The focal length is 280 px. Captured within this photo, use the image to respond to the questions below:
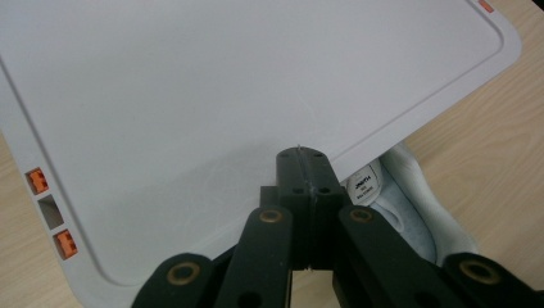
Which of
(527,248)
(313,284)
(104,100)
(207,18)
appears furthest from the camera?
(527,248)

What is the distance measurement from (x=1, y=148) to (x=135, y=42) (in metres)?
0.238

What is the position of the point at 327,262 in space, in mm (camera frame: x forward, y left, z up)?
(81, -16, -32)

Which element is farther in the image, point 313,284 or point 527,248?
point 527,248

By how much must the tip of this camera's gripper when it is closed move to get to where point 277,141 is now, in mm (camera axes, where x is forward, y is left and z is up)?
(12, 7, 13)

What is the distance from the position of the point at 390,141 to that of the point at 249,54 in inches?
3.16

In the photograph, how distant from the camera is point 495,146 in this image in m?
0.334

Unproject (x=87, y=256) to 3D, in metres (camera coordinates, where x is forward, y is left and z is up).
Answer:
(0.099, 0.066, -0.037)

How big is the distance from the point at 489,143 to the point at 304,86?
1.041ft

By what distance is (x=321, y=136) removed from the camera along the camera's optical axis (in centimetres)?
12.8

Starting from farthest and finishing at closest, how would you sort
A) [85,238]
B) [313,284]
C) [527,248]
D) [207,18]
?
[527,248]
[313,284]
[207,18]
[85,238]

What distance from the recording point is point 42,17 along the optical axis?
13.8cm

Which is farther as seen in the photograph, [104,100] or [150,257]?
[104,100]

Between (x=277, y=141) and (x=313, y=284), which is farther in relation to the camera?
(x=313, y=284)

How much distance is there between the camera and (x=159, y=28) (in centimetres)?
14.2

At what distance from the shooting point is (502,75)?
0.372m

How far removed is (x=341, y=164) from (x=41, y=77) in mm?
141

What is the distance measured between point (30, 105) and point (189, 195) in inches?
3.17

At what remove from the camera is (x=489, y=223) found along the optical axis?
300mm

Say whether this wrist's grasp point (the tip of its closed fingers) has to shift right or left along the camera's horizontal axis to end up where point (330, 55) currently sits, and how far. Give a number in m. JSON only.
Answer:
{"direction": "right", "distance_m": 0.021}

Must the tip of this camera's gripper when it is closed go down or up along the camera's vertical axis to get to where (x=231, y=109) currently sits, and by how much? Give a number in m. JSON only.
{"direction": "up", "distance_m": 0.028}

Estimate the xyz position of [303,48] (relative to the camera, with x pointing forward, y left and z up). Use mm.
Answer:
(144, -16, 55)

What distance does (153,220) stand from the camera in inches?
4.25

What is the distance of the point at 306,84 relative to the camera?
0.449 feet

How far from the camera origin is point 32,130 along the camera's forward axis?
0.114 metres

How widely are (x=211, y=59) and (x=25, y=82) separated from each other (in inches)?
3.25

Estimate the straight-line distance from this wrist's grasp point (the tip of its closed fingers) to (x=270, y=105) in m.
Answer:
0.036
